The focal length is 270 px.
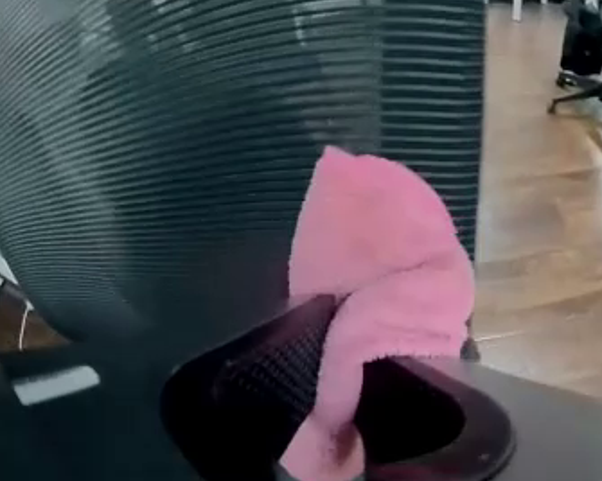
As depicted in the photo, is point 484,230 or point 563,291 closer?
point 563,291

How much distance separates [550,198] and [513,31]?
211.6cm

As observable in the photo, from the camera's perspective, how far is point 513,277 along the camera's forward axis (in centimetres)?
71.3

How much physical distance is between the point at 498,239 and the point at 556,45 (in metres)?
2.094

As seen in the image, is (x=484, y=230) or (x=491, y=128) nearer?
(x=484, y=230)

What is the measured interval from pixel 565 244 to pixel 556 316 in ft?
0.868

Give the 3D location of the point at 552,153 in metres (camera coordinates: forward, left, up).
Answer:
(0.846, -1.104, 0.324)

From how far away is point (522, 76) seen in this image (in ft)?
3.826

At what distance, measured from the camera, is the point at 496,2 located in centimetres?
198.2

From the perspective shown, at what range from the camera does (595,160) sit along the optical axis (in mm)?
737

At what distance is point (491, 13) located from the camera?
72.19 inches

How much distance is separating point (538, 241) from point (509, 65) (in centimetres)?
146.3

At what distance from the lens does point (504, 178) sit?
0.887m

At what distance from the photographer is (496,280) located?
729 millimetres

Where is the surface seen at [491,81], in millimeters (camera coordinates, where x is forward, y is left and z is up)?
(1229, -1186, 947)

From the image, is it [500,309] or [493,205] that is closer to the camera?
[500,309]

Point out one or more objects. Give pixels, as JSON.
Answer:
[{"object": "pink cloth", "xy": [376, 253]}]

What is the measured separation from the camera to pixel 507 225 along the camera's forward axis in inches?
31.33
